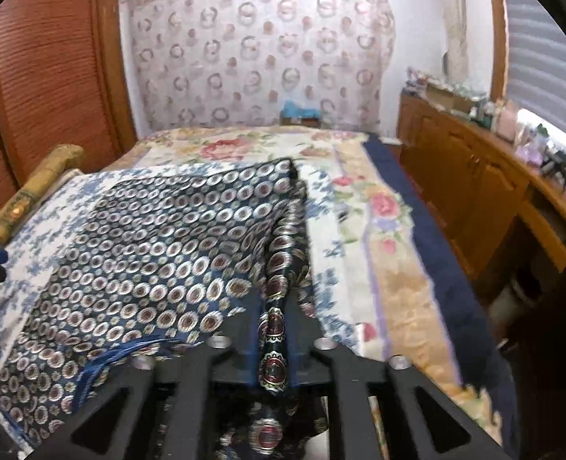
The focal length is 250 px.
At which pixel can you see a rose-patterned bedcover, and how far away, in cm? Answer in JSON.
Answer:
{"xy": [380, 207], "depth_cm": 75.6}

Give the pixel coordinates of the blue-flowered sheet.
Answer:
(37, 223)

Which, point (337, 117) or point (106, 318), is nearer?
point (106, 318)

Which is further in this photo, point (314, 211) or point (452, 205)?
point (452, 205)

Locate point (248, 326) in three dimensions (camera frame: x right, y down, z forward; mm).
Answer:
(-13, 36, 87)

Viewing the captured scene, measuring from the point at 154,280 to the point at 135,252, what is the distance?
0.048 m

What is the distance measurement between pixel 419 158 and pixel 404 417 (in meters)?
1.919

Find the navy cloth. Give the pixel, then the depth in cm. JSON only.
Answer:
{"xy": [157, 246], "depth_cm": 21.4}

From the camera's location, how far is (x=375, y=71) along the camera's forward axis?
160.4 cm

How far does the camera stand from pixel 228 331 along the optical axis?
8.3 cm

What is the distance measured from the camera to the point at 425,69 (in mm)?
1548

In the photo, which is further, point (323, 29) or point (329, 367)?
point (323, 29)

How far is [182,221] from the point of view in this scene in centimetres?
23.6

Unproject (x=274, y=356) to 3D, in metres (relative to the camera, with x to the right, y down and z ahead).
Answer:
(-0.003, 0.048, 0.085)

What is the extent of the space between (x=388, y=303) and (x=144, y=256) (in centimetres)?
47.7

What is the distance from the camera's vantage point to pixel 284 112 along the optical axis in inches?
73.68

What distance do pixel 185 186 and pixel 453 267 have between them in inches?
26.38

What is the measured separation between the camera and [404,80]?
1661 millimetres

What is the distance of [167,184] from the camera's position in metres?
0.280

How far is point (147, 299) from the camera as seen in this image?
172 millimetres
